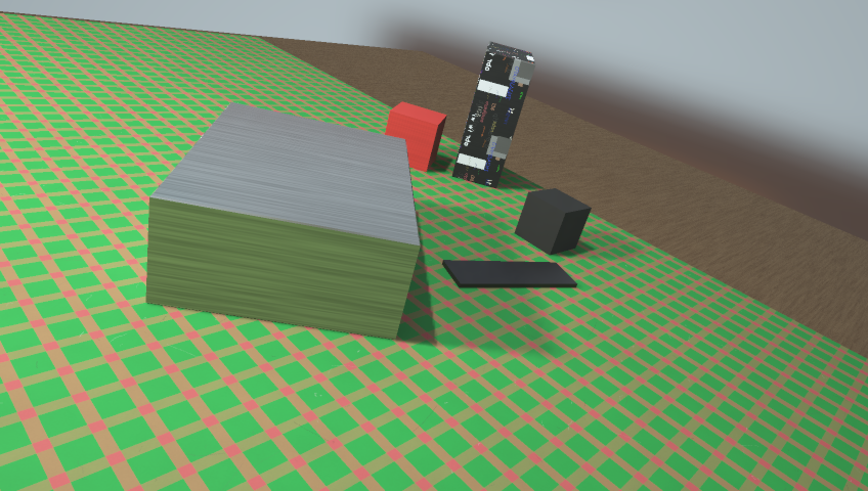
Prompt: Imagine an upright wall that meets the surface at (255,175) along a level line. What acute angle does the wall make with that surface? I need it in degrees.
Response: 90

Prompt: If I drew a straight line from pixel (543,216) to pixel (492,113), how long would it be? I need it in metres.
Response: 0.14

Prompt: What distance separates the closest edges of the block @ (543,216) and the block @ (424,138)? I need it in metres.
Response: 0.13

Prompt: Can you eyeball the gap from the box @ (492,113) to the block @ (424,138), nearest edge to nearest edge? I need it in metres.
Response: 0.02

